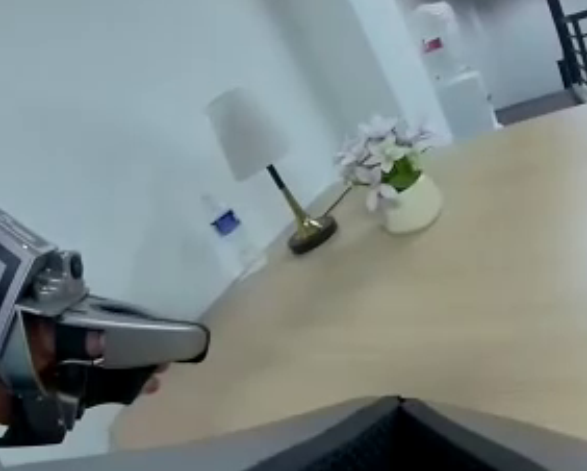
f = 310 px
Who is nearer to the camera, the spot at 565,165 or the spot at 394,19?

It looks like the spot at 565,165 is nearer.

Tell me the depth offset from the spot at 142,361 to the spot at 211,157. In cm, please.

About 71.2 centimeters further away.

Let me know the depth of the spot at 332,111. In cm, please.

Approximately 129.3 centimeters.

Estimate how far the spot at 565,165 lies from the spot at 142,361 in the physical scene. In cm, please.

The distance is about 60.9 centimeters.

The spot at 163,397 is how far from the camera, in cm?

Approximately 57.0 centimeters.

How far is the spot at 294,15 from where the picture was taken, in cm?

The spot at 294,15 sits about 120.8 centimeters away.

